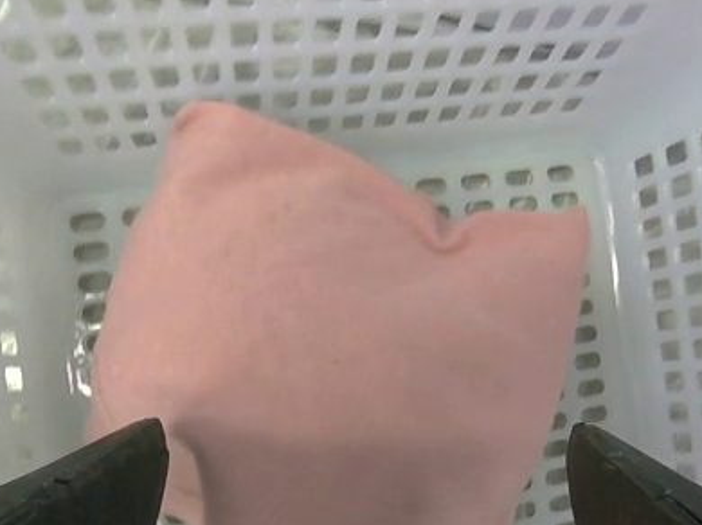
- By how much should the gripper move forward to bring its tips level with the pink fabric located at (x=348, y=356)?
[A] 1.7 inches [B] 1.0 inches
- [B]
